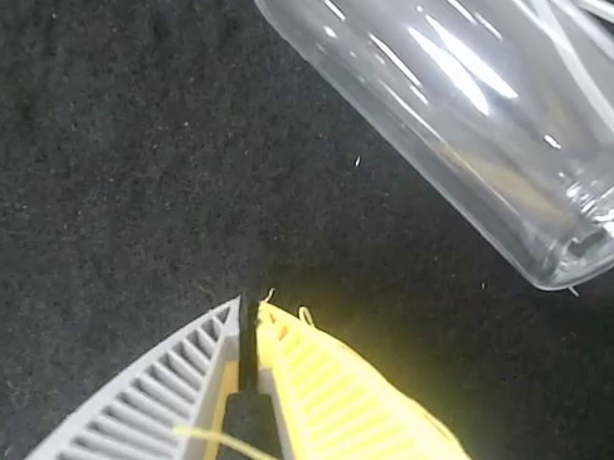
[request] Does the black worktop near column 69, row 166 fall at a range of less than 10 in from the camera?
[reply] yes
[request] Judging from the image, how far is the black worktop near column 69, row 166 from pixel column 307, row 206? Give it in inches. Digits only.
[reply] 2.3
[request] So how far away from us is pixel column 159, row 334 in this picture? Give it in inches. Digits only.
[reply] 5.3
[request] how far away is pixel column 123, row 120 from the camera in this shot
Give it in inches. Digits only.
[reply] 5.5
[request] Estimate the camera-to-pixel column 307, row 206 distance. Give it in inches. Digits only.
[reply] 5.4
